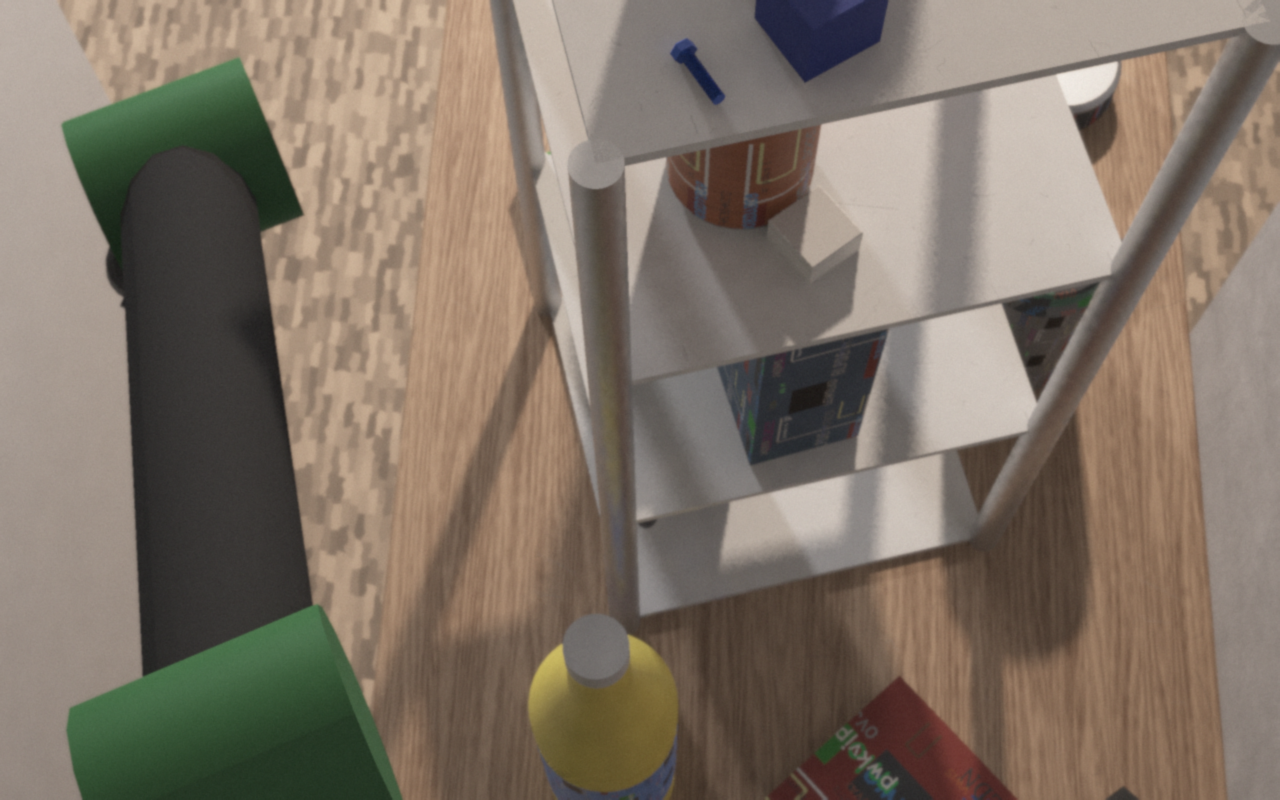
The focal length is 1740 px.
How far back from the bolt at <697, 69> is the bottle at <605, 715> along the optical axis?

~25.2 cm

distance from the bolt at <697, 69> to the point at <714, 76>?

~0.8 cm

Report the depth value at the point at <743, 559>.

~109.7 cm

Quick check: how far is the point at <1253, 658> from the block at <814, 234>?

~99.3 cm

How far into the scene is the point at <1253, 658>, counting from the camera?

~156.5 cm

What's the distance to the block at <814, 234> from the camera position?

~74.9 cm

